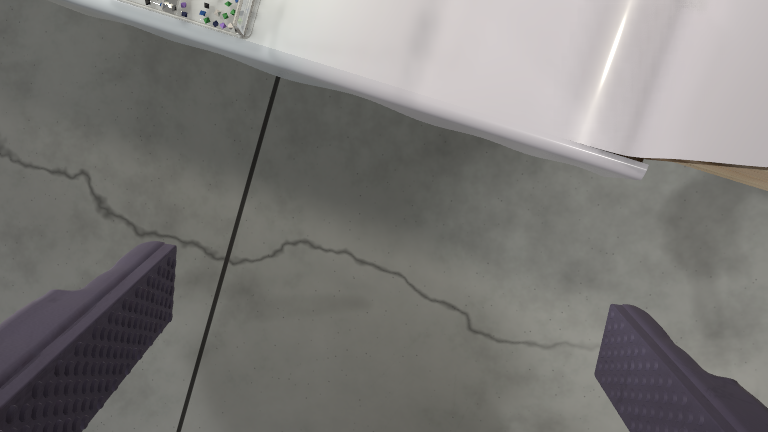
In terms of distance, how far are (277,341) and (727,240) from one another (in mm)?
720

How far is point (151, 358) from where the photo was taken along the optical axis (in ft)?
3.920

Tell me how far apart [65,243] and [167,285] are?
112.2 centimetres

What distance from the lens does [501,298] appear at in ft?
3.539

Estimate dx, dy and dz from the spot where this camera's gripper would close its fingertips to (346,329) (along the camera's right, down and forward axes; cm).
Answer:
(-6.3, 15.8, 92.2)

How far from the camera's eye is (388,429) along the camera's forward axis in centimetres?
113.2

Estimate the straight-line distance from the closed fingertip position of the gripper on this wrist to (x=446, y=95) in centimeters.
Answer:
15.5

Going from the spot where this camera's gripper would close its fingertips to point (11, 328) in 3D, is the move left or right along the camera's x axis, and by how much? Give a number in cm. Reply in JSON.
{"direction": "left", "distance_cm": 7.5}

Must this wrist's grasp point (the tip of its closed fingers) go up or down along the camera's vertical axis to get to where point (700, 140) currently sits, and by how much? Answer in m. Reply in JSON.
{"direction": "up", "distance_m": 0.050}

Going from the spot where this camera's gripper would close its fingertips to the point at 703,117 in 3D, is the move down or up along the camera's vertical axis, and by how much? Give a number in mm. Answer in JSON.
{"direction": "up", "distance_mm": 57}

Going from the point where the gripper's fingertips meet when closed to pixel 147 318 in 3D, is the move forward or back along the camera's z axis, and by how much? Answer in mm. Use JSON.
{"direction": "back", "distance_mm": 24}

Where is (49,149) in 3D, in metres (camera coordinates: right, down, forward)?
(-0.579, -0.115, 1.189)

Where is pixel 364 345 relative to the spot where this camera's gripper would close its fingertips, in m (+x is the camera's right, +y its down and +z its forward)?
(-0.034, 0.184, 0.919)

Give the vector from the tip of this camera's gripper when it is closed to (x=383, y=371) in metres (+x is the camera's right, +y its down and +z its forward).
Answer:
(-0.003, 0.226, 0.918)

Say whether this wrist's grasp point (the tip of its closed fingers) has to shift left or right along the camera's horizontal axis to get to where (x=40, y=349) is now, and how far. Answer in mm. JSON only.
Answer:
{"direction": "left", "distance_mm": 66}

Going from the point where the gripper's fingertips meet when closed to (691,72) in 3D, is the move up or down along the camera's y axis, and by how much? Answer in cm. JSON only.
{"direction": "up", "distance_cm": 7.7}

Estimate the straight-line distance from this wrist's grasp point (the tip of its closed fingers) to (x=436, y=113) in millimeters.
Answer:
155

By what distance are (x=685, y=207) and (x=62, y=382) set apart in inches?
40.29

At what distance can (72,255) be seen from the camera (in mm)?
1202

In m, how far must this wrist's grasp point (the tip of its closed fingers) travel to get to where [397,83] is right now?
0.159
